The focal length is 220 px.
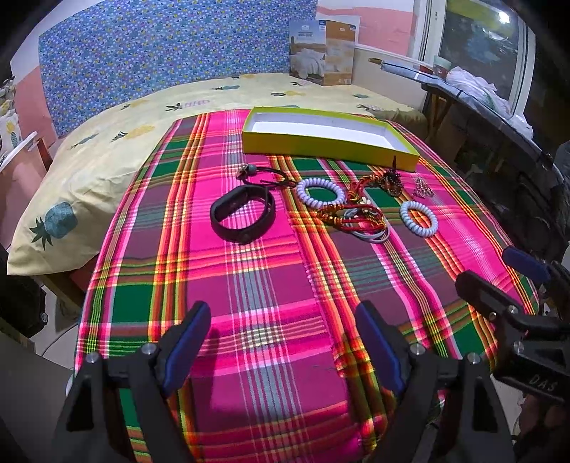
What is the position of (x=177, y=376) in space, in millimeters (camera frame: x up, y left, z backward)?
(-52, 41, -68)

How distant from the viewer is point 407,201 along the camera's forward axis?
0.23 meters

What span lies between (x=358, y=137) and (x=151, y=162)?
14.38 inches

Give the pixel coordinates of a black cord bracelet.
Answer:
(270,176)

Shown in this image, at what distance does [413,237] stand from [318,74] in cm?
149.4

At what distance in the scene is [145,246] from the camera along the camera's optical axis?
176 millimetres

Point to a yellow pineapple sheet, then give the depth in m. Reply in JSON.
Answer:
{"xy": [106, 150], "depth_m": 0.467}

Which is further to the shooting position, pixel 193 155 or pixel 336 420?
pixel 193 155

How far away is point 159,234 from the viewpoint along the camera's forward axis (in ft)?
0.61

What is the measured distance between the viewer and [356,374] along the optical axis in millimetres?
118

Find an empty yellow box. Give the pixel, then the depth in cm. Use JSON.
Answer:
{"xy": [331, 150], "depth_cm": 28.4}

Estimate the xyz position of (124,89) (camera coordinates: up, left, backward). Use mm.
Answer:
(926, 937, -795)

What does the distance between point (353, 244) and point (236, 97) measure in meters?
0.96

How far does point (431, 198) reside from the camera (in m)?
0.26

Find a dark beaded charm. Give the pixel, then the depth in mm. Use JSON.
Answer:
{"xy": [391, 180], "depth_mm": 253}

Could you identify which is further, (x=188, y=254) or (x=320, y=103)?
(x=320, y=103)

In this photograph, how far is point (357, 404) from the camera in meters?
0.10

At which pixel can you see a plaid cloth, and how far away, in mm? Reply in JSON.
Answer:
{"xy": [263, 292], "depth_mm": 158}

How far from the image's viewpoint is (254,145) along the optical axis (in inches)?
11.09

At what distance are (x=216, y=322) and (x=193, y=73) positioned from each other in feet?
4.99

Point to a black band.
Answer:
(242, 218)

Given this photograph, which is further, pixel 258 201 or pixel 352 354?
pixel 258 201

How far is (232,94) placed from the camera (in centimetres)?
85.7
